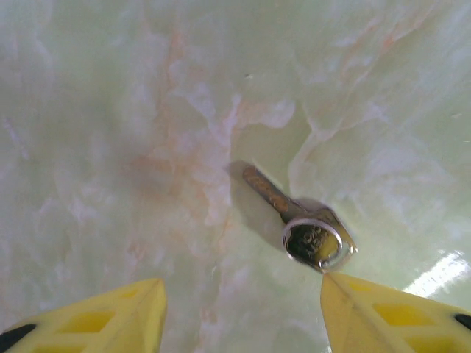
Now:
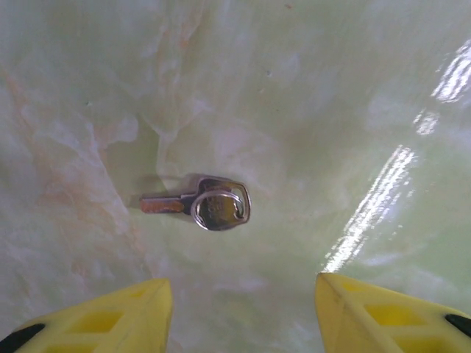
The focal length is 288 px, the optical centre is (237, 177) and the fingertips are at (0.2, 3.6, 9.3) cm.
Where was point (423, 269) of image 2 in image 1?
out of view
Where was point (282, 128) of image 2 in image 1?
[462, 162]
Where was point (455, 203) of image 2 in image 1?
out of view
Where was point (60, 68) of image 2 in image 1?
[237, 33]
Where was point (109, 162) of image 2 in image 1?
[238, 142]
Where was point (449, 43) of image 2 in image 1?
out of view
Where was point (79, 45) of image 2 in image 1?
[271, 16]
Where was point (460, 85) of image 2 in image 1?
out of view
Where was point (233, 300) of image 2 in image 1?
[302, 344]
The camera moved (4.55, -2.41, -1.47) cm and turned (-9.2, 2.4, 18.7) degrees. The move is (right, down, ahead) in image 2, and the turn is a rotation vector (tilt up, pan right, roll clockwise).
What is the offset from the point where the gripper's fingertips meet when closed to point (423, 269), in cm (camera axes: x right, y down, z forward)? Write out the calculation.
Same point in image 1: out of view, so can't triangulate
Estimated depth ≈ 12.2 cm
Right of the camera ≈ 8.0 cm
Down from the camera ≈ 4.0 cm
From the fingertips = (right, down, depth) − fingertips = (8.0, 4.0, 12.2) − (0.2, 3.6, 9.3) = (7.8, 0.4, 2.9) cm
Would the fingertips close on that exact spot? no
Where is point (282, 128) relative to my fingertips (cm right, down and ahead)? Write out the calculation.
Same point in image 1: (462, 162)
Lens distortion: small
Without the rotation = (462, 162) rotated by (9.2, -2.4, -18.7) degrees = (428, 46)
Shift in x = 428 − 282 = 146 px
Pixels from centre = 428 − 237 = 191 px
Depth = (focal length × move right − pixels from centre × move ahead) ÷ shift = (288 × 4.55 − 191 × (-1.47)) ÷ 146 = (1310.4 − (-280.77)) ÷ 146 = 1591.17 ÷ 146 = 10.9 cm
Right of the camera = (x − centre x) × depth ÷ focal length = (282 − 237) × 10.9 ÷ 288 = 1.7 cm
Down from the camera = (y − centre y) × depth ÷ focal length = (128 − 177) × 10.9 ÷ 288 = -1.9 cm
From the fingertips = (right, down, depth) − fingertips = (1.7, -1.9, 10.9) − (0.2, 3.6, 9.3) = (1.5, -5.5, 1.6) cm
Would the fingertips close on that exact spot? no
